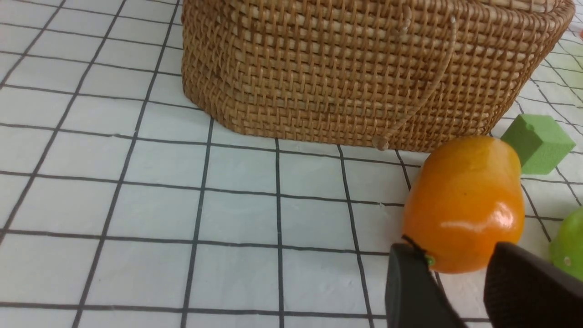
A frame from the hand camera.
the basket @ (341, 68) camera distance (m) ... 0.274
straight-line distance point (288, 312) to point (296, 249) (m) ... 0.041
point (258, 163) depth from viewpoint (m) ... 0.296
